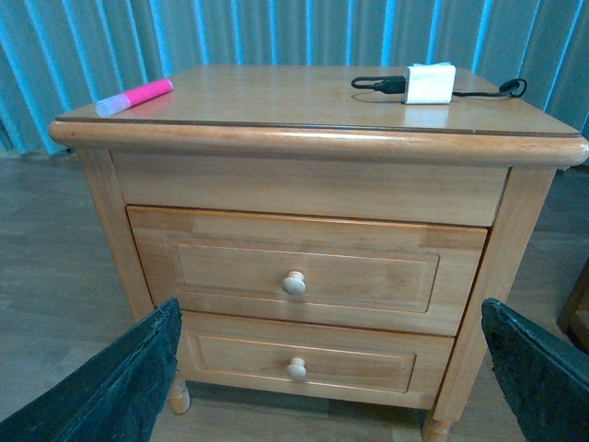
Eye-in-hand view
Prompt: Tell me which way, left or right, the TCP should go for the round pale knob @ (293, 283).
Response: left

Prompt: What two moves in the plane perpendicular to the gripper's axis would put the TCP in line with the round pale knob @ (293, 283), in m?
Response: left by 0.011 metres / down by 0.175 metres

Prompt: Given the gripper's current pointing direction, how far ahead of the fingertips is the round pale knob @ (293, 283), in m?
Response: 0.227 metres

